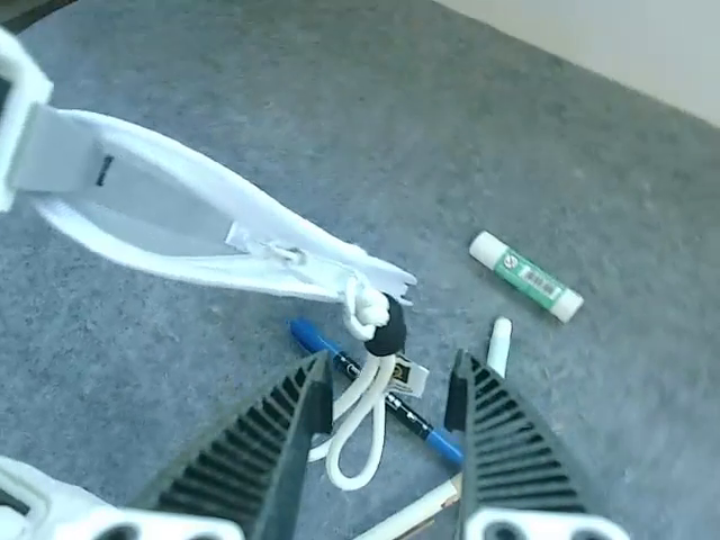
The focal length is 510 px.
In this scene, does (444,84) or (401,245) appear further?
(444,84)

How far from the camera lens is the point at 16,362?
34.0cm

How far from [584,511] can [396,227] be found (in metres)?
0.312

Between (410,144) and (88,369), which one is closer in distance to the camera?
(88,369)

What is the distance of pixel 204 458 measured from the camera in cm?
8.9

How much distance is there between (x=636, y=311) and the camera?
0.337 m

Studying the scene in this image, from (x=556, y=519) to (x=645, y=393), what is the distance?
0.273 m

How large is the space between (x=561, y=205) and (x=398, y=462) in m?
0.225

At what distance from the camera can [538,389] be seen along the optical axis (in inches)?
12.29

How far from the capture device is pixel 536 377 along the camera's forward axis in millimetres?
316

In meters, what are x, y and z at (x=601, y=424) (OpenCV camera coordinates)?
(0.133, 0.091, 0.300)

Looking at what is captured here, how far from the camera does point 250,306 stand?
35.3cm

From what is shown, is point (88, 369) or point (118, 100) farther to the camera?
point (118, 100)

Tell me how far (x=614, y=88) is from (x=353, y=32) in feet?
0.837

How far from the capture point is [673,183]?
0.392m

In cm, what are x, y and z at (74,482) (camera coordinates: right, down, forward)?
(-17.6, 12.4, 29.8)

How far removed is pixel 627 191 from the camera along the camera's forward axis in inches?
15.36

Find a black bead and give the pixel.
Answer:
[387,322]
